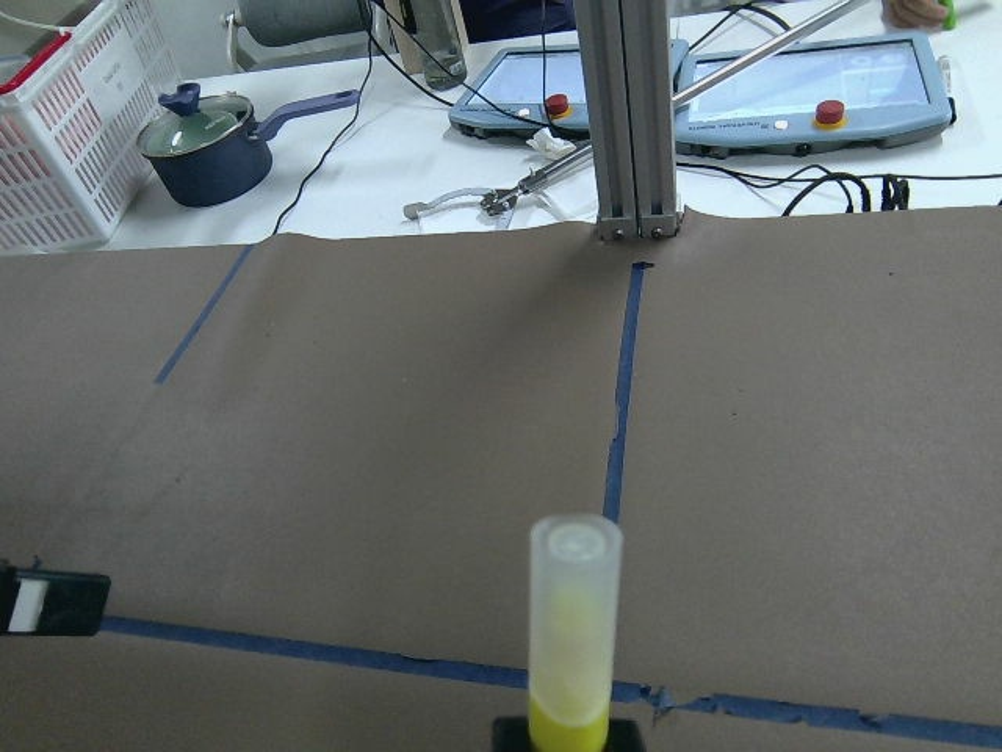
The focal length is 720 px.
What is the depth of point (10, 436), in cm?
61.1
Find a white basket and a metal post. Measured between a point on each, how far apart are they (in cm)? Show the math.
White basket: at (61, 126), depth ~ 92.6 cm
Metal post: at (625, 116), depth ~ 53.5 cm
Gap across the image ~ 66.9 cm
Depth gap = 92.6 - 53.5 = 39.1 cm
Distance = sqrt(gap across the image**2 + depth gap**2) = sqrt(66.9**2 + 39.1**2) = 77.5 cm
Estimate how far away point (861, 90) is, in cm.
84.0
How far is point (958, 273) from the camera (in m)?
0.518
